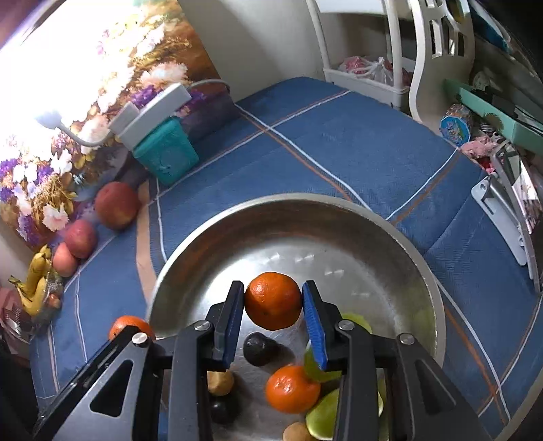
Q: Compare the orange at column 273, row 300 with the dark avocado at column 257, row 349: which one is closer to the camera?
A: The orange.
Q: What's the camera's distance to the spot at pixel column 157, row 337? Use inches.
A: 5.9 in.
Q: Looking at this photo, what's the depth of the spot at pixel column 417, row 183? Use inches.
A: 7.0 in.
